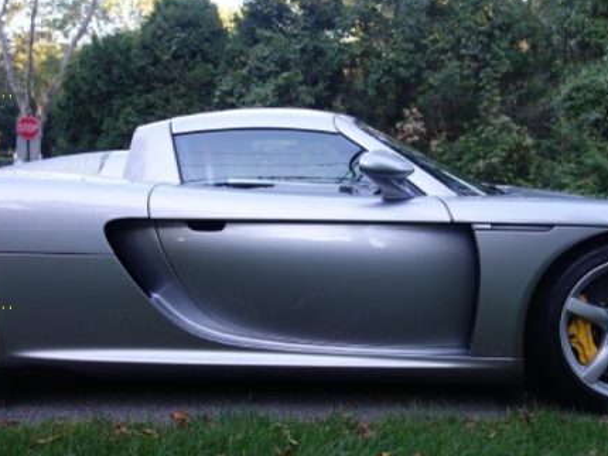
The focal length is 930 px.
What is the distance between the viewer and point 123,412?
348 cm

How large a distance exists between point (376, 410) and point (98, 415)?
1025mm

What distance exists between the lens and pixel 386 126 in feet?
64.9

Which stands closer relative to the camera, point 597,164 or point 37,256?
point 37,256

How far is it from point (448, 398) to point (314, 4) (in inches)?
689

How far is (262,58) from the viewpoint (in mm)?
19858

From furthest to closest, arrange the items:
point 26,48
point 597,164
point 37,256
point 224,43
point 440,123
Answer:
point 26,48 → point 224,43 → point 440,123 → point 597,164 → point 37,256

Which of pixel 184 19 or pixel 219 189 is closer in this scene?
pixel 219 189

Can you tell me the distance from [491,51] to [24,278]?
17179 millimetres

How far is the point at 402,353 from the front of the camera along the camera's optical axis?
344 centimetres

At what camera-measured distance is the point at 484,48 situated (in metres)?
19.3

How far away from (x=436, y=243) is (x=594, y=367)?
2.38 feet

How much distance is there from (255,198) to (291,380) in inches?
28.6

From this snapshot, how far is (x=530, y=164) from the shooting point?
1596 cm

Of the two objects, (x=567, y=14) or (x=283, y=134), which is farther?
(x=567, y=14)

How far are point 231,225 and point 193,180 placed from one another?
1.16 ft

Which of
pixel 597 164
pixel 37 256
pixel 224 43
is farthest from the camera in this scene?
pixel 224 43

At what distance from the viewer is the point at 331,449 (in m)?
2.80

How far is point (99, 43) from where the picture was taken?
24917 millimetres

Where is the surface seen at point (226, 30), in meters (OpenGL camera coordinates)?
(-2.02, 5.18, -24.39)

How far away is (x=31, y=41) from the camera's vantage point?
106 ft

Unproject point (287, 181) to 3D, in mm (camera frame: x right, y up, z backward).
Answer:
(-65, 185, -3693)

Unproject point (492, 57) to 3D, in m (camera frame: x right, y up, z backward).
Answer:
(3.88, 3.52, -19.33)
